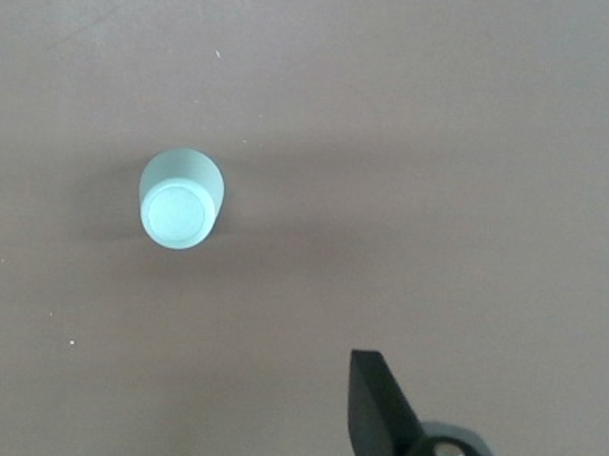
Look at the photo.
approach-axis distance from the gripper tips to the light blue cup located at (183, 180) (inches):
11.8
